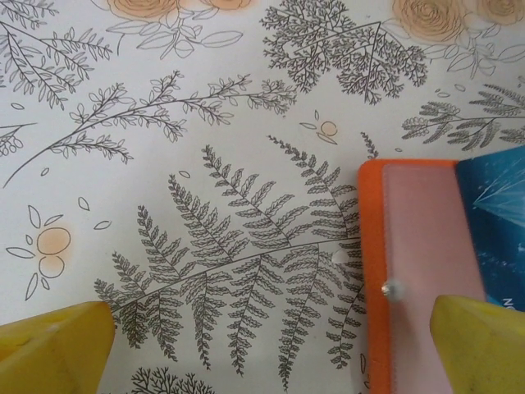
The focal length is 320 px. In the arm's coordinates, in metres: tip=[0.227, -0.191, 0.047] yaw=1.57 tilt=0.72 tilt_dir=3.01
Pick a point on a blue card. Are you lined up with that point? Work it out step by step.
Blue card: pixel (492, 217)
Where the gripper would land if lowered vertically: (261, 306)
Gap right in the image ≈ 0.087 m
Gap up in the image ≈ 0.032 m
Image right, in the arm's axes = (cos(yaw), sin(yaw)) = (cos(1.57), sin(1.57)) = (0.001, 1.000)
Image up, in the arm's axes = (-sin(yaw), cos(yaw)) = (-1.000, 0.001)
Move = gap right * image right + gap up * image up = 0.087 * (0.001, 1.000) + 0.032 * (-1.000, 0.001) = (-0.032, 0.087) m
New position = tip + move = (0.227, -0.191) + (-0.032, 0.087) = (0.195, -0.104) m
Length of the move = sqrt((-0.032)^2 + 0.087^2) = 0.093 m
Lined up (within 0.02 m)? 0.093 >= 0.02, so no
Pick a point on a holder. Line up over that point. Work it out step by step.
Holder: pixel (410, 263)
Where the gripper would land if lowered vertically: (261, 306)
Gap right in the image ≈ 0.058 m
Gap up in the image ≈ 0.016 m
Image right, in the arm's axes = (cos(yaw), sin(yaw)) = (cos(1.57), sin(1.57)) = (0.001, 1.000)
Image up, in the arm's axes = (-sin(yaw), cos(yaw)) = (-1.000, 0.001)
Move = gap right * image right + gap up * image up = 0.058 * (0.001, 1.000) + 0.016 * (-1.000, 0.001) = (-0.016, 0.058) m
New position = tip + move = (0.227, -0.191) + (-0.016, 0.058) = (0.211, -0.133) m
Length of the move = sqrt((-0.016)^2 + 0.058^2) = 0.060 m
Already lined up (within 0.02 m)? 0.060 >= 0.02, so no
